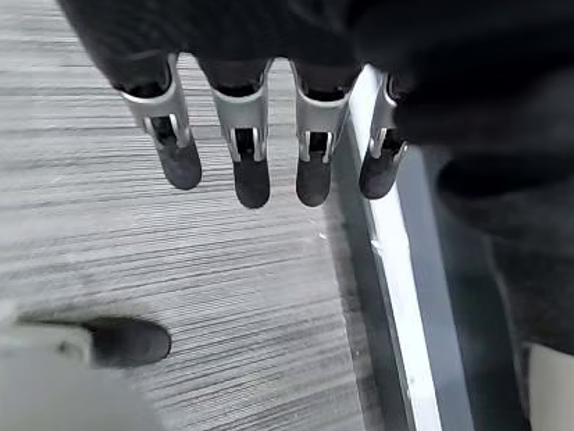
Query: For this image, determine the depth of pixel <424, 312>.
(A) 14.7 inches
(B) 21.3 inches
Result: (B)
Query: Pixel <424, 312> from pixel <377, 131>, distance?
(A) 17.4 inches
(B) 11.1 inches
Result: (A)
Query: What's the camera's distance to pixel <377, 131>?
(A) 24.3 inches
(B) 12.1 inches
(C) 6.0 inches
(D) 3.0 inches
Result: (C)
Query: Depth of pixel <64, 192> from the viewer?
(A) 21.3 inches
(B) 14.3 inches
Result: (A)
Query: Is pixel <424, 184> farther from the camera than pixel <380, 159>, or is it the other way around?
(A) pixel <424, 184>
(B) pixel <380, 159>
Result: (A)
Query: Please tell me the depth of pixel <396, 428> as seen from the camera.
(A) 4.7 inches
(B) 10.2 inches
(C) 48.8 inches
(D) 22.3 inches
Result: (D)
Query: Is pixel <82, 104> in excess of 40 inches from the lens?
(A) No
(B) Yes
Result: (A)
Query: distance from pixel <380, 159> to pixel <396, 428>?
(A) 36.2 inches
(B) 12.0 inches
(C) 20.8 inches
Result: (C)
